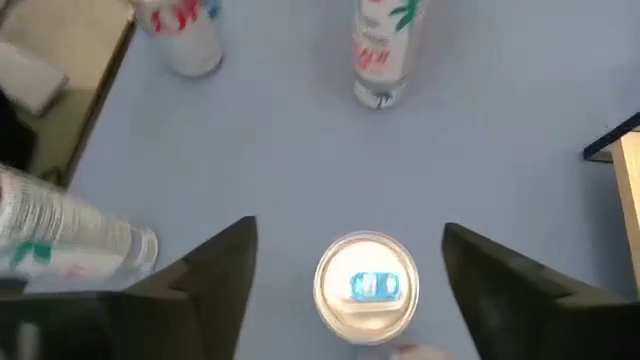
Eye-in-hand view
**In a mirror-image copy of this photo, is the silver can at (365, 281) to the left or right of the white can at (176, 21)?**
left

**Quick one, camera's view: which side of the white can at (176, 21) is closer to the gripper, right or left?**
right

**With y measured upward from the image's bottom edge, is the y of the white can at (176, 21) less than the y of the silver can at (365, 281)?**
no

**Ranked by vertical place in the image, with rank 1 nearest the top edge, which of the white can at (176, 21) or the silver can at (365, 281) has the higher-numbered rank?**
the silver can

